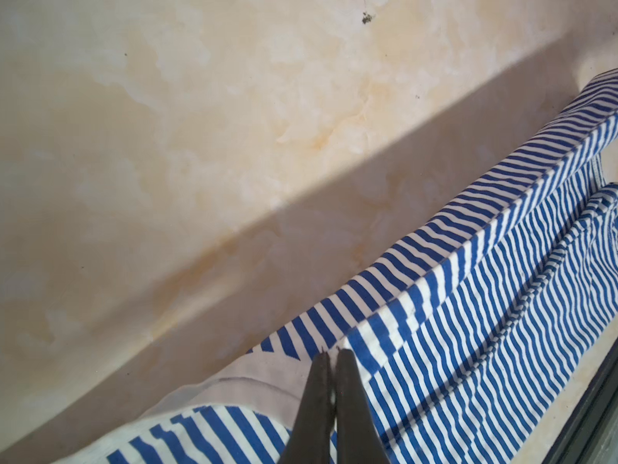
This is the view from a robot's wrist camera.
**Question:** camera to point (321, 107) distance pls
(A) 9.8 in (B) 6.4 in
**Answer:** B

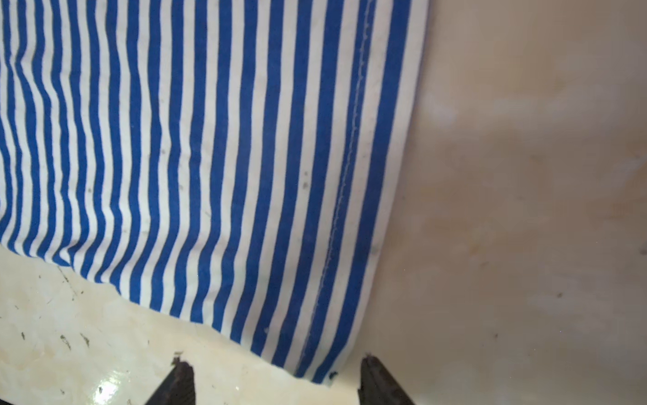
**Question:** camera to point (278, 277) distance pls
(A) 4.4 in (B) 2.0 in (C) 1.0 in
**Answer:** A

